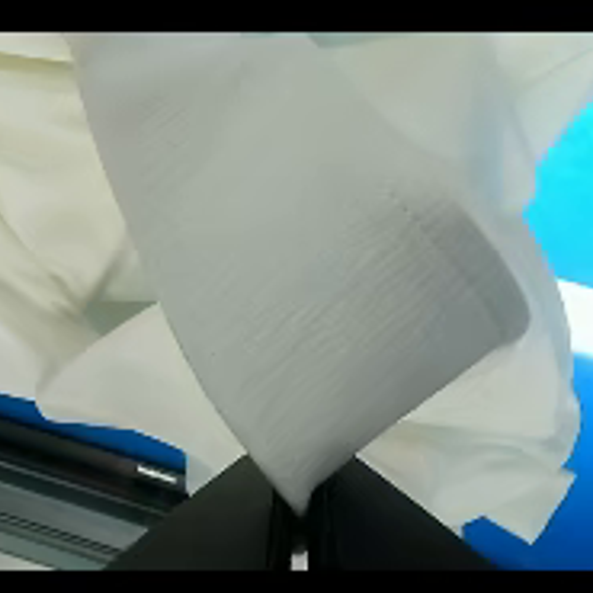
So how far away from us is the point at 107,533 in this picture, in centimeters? 43.4 centimeters
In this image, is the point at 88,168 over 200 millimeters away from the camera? Yes
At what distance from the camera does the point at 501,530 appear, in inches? 16.4 inches
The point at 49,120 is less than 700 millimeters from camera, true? Yes
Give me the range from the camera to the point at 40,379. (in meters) 0.340 meters
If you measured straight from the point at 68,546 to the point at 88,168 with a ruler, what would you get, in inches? 9.7 inches
